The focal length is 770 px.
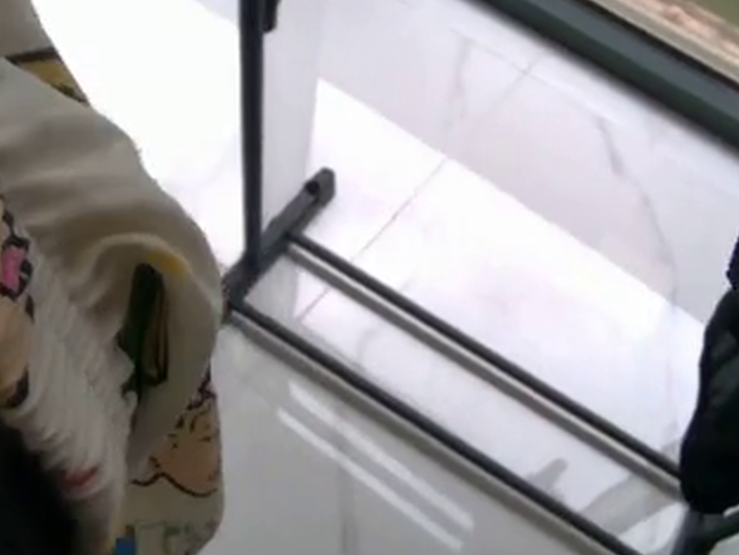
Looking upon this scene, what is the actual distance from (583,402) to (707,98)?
19.93 inches

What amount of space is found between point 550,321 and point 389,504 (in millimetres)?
306

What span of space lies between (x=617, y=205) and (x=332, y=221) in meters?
0.39

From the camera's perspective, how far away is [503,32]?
3.854 feet

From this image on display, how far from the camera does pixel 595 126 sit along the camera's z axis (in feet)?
3.64

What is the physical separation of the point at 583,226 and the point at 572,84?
24.3 cm

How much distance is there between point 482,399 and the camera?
92.5 centimetres

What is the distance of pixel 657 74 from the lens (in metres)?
1.13

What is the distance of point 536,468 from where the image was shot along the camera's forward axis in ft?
2.94

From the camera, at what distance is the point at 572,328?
3.184ft

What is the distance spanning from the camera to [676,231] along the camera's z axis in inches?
40.94

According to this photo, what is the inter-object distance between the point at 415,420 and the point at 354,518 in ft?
0.43

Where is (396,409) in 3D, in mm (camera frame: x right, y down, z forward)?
(32, 154, 905)

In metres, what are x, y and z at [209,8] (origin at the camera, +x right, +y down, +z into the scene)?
(-0.232, -0.392, 1.111)

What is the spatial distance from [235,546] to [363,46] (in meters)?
0.72

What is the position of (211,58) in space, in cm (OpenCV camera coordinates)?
(-22.0, -30.7, 107.1)

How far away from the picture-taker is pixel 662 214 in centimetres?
105.0

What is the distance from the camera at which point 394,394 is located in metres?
0.92
